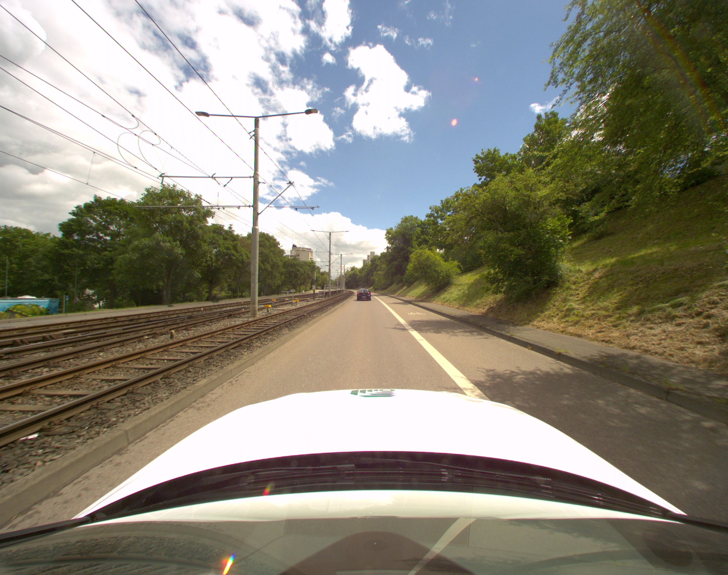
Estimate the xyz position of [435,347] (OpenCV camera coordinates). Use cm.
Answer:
(171, 156, 700)

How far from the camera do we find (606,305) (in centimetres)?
767

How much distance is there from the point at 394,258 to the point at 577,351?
5283 centimetres

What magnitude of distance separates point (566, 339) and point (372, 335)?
5.23 meters

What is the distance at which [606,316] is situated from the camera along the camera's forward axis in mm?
7339

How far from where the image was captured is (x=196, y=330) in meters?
9.79

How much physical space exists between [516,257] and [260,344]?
10682mm

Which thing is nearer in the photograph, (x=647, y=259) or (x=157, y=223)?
(x=647, y=259)

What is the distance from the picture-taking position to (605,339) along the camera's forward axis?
6.44 meters

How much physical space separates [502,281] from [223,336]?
1226 centimetres

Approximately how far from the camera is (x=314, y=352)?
6.50 meters

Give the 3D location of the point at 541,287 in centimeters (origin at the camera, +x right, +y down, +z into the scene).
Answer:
(720, 8, 1141)

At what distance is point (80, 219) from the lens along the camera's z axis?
28196 millimetres

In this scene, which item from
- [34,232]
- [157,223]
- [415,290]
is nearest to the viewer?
[157,223]

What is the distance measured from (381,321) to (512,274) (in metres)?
6.33

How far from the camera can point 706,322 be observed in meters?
5.26

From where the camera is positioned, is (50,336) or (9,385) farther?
(50,336)

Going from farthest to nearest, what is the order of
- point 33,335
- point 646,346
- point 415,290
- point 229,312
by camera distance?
point 415,290 → point 229,312 → point 33,335 → point 646,346

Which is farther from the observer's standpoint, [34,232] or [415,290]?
[34,232]

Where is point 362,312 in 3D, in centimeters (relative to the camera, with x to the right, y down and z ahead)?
(-40, 166, 1721)

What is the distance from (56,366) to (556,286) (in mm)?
14823

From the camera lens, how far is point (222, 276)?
1391 inches

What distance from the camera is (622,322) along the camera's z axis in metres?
6.78
